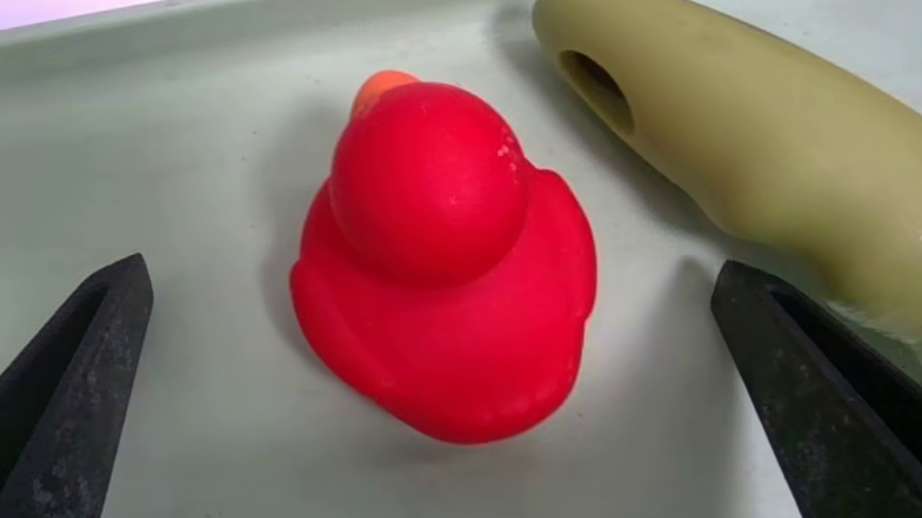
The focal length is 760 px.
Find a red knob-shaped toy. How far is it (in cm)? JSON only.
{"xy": [446, 264], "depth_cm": 9.9}
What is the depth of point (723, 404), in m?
0.13
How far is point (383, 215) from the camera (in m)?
0.10
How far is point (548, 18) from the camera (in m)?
0.12
